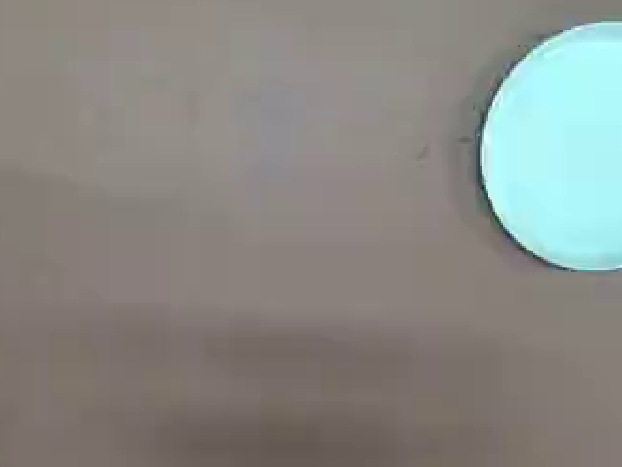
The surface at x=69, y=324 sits 57.7 cm from the camera.
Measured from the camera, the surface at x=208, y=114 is 57.6 cm away.
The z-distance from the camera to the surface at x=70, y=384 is 58.0 cm.
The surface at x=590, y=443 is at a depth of 61.3 cm.
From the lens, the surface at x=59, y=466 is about 58.4 cm away.
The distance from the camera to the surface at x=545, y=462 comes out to 61.1 cm.
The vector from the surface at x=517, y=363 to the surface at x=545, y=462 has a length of 8.9 cm.
